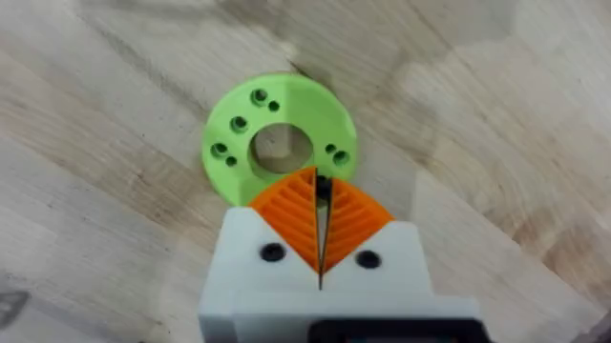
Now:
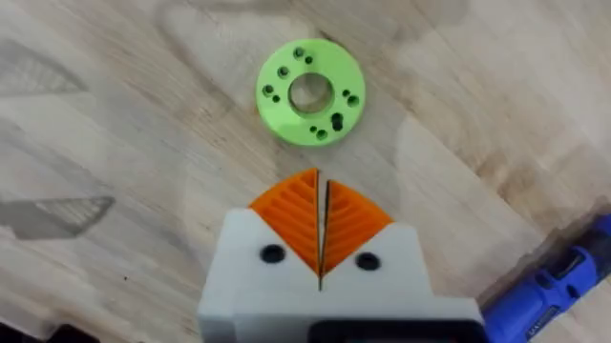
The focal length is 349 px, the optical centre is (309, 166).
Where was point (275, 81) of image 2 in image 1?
[228, 136]
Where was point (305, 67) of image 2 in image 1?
[271, 115]
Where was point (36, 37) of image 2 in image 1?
out of view
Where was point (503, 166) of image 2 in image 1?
[550, 227]
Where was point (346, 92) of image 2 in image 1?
[330, 147]
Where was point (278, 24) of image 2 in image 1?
[230, 56]
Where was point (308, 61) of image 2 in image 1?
[274, 108]
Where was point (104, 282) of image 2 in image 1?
out of view
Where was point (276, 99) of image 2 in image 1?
[231, 161]
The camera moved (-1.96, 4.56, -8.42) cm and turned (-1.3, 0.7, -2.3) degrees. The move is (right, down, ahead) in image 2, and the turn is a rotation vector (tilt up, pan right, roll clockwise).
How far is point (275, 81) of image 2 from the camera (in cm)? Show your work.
Same point in image 1: (228, 136)
Lens distortion: small
Without the rotation = (228, 136) rotated by (1.3, -0.7, 2.3) degrees = (225, 125)
Shift in x = 225 - 275 = -50 px
Pixels from centre = 225 - 309 = -84 px
Depth = (focal length × move right - pixels from centre × move ahead) / shift = (349 × (-1.96) - (-84) × (-8.42)) / (-50) = (-684.04 - 707.28) / (-50) = -1391.32 / (-50) = 27.8 cm
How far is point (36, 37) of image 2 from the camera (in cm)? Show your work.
Same point in image 1: out of view, so can't triangulate
Estimated depth ≈ 27.4 cm
